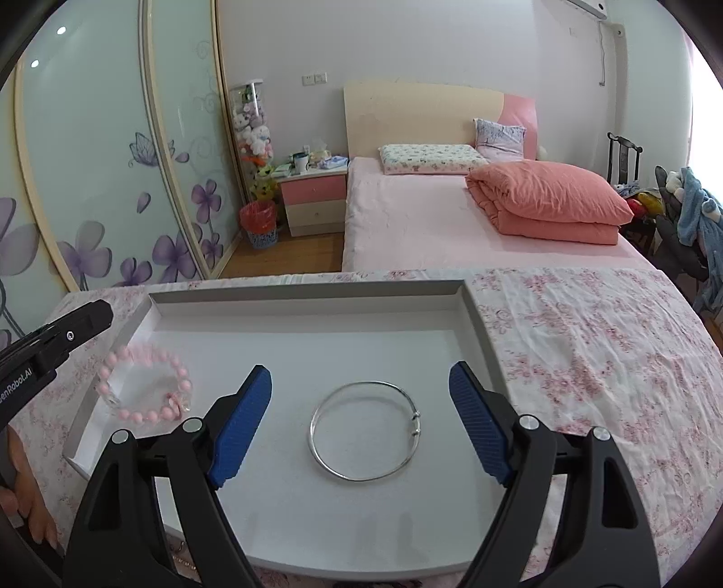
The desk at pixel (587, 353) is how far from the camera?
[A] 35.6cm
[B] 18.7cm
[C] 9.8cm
[B] 18.7cm
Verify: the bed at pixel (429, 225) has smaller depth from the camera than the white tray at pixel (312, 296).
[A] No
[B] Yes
[A] No
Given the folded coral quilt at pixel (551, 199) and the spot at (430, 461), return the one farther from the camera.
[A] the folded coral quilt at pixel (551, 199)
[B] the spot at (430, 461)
[A] the folded coral quilt at pixel (551, 199)
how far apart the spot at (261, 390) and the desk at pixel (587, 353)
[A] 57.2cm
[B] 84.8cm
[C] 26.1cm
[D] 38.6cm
[C] 26.1cm
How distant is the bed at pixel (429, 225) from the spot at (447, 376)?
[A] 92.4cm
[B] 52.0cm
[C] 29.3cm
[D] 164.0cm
[A] 92.4cm
